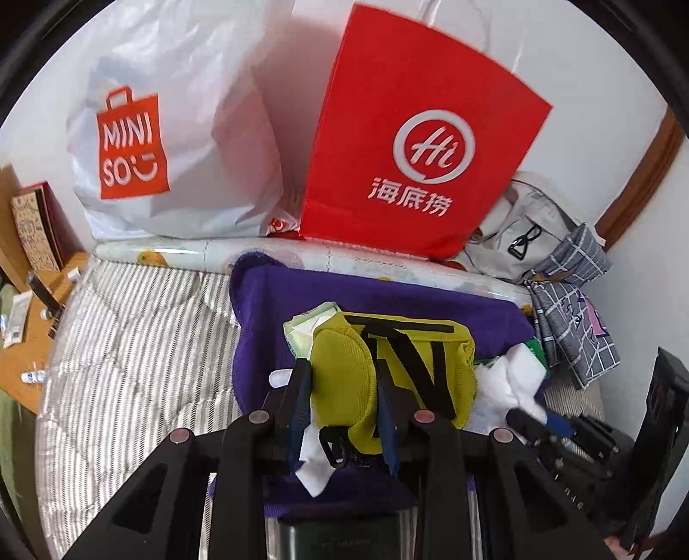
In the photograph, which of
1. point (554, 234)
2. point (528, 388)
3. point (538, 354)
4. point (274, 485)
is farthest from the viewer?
point (554, 234)

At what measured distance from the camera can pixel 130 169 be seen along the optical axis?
0.489 feet

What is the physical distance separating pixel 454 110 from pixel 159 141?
9.90 inches

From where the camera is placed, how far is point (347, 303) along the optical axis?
0.835 feet

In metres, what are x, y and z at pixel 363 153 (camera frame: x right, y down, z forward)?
(0.022, -0.140, 0.226)

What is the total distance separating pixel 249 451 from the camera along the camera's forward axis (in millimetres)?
60

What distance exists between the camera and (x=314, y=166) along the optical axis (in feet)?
0.791

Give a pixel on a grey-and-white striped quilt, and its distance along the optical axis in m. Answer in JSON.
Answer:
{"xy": [128, 344], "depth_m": 0.190}

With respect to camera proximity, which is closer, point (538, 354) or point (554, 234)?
point (538, 354)

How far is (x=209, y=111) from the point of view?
13.3 cm

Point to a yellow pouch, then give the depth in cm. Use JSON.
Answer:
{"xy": [344, 381], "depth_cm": 10.8}

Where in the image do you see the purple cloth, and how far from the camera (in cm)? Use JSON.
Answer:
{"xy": [267, 318], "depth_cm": 21.9}

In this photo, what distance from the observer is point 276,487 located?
15.5cm

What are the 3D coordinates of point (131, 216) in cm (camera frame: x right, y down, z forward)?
(-19.8, -7.9, 18.5)

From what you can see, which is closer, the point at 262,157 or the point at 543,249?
the point at 262,157

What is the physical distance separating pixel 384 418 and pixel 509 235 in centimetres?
36.5

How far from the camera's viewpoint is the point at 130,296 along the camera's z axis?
213 millimetres

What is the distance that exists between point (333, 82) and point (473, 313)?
0.292 metres

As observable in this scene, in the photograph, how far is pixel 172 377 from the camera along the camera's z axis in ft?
0.628

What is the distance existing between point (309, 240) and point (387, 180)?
0.393ft
